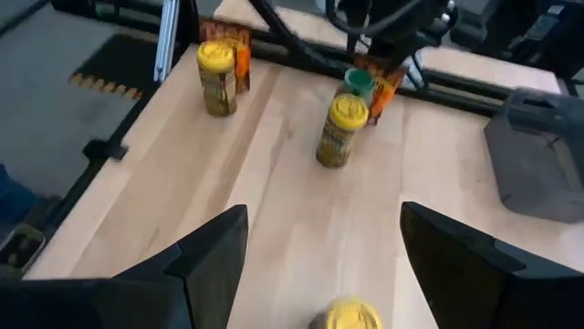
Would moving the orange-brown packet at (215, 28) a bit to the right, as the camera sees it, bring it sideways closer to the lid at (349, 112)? yes
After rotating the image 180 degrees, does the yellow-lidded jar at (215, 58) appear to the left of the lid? no
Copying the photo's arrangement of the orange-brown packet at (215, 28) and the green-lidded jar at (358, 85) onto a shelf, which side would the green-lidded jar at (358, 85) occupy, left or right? right
